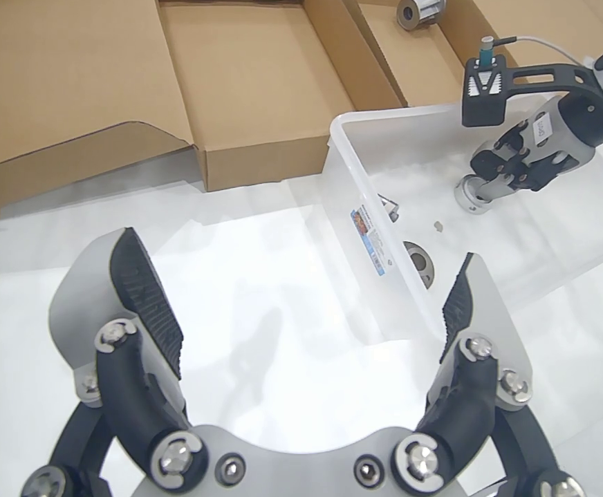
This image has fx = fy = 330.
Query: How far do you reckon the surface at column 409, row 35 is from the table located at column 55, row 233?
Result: approximately 0.546 m
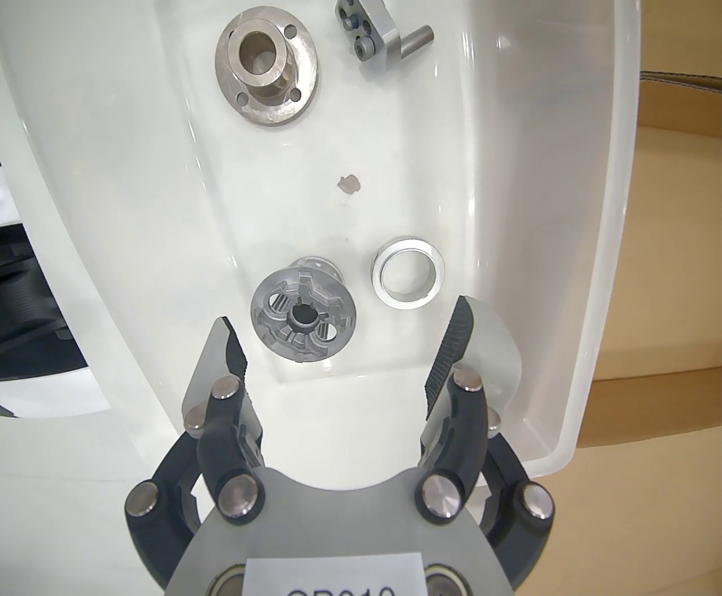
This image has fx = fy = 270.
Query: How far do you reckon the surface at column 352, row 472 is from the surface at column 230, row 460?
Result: approximately 0.255 m
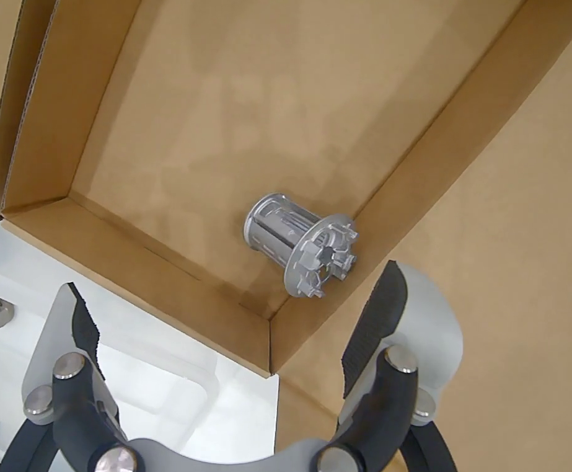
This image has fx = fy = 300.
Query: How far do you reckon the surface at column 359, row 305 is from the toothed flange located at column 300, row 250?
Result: approximately 0.053 m
